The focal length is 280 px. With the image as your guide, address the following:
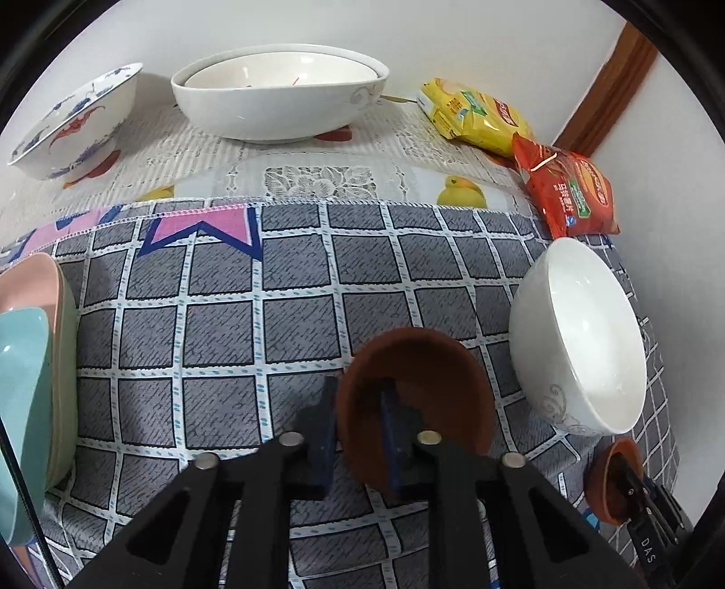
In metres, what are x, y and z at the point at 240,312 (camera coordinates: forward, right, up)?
(0.133, -0.059, 0.002)

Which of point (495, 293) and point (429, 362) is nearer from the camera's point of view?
point (429, 362)

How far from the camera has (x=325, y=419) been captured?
8.9 centimetres

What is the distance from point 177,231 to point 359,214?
4.63 inches

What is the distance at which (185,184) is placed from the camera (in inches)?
6.04

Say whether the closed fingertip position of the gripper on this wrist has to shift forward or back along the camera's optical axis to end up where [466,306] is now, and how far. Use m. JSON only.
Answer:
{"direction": "forward", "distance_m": 0.032}

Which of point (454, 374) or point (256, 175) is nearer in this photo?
point (454, 374)

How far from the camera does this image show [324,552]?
0.080m

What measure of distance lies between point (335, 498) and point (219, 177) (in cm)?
20.6

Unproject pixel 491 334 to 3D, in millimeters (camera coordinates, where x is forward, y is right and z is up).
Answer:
(160, 83, -12)

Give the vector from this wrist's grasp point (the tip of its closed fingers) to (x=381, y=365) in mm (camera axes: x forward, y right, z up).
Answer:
(-12, 10, 13)

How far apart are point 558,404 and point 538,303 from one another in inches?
1.96

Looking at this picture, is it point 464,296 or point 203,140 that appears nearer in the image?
point 464,296

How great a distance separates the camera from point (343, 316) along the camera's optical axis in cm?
14.4

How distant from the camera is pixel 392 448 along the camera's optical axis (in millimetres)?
76

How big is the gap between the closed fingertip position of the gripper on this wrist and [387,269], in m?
0.071

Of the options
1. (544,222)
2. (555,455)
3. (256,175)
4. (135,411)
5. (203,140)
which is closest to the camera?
(135,411)

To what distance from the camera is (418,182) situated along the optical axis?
7.83 inches

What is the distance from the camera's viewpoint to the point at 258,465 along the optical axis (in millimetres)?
65

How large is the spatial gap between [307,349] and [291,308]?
0.023 metres

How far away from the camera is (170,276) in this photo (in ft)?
0.428

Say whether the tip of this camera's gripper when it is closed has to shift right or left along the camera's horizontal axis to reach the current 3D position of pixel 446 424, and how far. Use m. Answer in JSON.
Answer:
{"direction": "right", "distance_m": 0.044}

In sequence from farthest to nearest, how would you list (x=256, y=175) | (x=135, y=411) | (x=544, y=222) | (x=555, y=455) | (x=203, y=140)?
(x=544, y=222) > (x=203, y=140) > (x=256, y=175) > (x=555, y=455) > (x=135, y=411)

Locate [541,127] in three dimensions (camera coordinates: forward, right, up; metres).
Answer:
(0.358, 0.354, 0.362)

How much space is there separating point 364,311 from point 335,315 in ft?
0.052

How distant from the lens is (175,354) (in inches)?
4.54

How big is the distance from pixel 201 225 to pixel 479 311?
181mm
